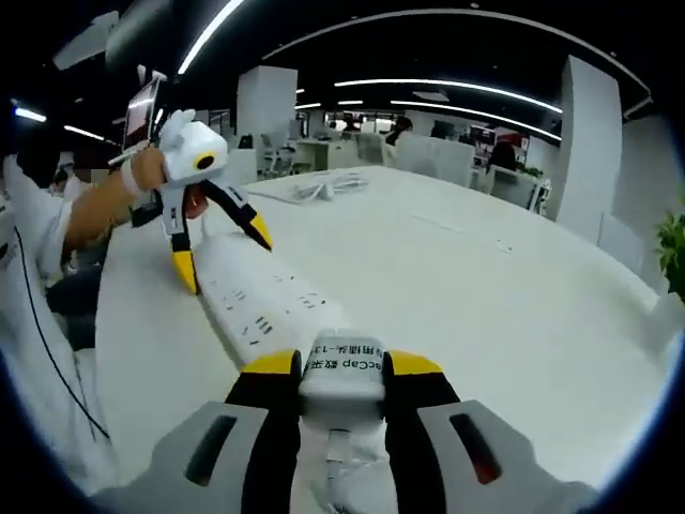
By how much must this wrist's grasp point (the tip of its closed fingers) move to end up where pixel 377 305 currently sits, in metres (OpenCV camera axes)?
(0.025, -0.004, 0.099)

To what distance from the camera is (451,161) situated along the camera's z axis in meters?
1.029

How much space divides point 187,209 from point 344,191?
41.8 cm

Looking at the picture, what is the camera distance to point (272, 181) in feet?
2.229

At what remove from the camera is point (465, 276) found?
0.903 ft

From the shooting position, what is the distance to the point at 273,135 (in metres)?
3.557

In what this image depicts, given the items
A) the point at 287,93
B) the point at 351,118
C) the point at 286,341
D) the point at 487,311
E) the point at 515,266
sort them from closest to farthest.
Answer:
the point at 286,341 < the point at 487,311 < the point at 515,266 < the point at 287,93 < the point at 351,118

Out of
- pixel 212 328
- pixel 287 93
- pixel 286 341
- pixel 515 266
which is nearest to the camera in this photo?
pixel 286 341

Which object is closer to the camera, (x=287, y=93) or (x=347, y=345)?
(x=347, y=345)

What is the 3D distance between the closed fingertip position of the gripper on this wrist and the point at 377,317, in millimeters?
88

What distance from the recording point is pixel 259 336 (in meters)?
0.153

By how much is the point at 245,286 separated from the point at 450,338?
200mm

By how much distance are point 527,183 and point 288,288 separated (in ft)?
6.308

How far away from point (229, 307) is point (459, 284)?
26.4cm

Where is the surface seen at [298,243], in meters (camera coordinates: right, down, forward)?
(-0.066, -0.018, 0.332)

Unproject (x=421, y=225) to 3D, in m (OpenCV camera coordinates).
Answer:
(0.154, -0.059, 0.422)

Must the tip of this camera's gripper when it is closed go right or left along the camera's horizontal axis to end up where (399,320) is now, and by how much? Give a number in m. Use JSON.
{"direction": "right", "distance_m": 0.045}

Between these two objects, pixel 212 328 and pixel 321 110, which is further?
pixel 321 110

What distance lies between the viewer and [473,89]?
3.105 metres

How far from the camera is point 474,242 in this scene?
0.370m

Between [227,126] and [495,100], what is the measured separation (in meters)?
6.048

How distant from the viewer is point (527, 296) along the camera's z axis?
0.237 meters

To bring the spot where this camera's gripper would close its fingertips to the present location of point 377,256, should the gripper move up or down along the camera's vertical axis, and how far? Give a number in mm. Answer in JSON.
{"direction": "up", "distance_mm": 54}

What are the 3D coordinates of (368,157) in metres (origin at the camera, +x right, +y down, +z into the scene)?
(0.299, -1.108, 2.386)

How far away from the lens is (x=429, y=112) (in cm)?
412.1

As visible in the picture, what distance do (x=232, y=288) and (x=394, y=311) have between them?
16.1 cm

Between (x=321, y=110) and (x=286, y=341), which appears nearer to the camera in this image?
(x=286, y=341)
